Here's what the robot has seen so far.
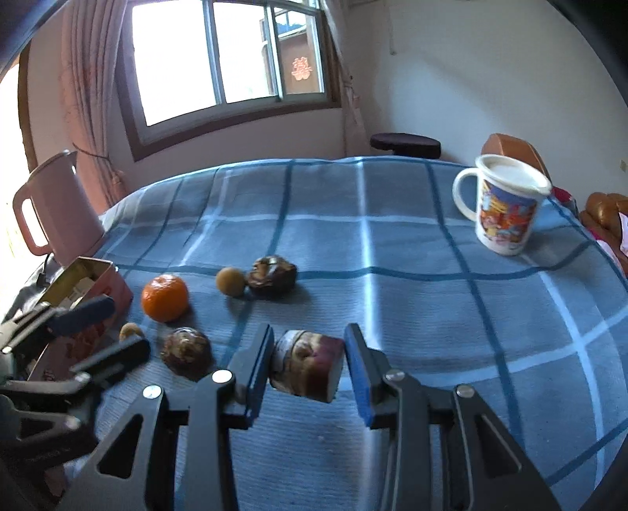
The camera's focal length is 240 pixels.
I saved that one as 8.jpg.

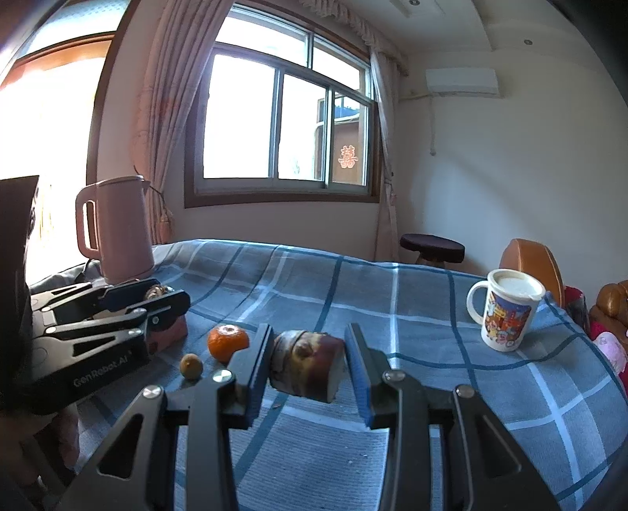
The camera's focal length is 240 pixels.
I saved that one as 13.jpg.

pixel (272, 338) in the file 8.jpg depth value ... 11.5 centimetres
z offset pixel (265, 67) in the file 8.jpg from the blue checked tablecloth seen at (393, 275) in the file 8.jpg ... 109.3 centimetres
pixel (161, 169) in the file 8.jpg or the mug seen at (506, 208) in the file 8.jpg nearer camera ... the mug seen at (506, 208) in the file 8.jpg
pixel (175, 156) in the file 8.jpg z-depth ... 104.0 centimetres
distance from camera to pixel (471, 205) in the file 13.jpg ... 189.8 centimetres
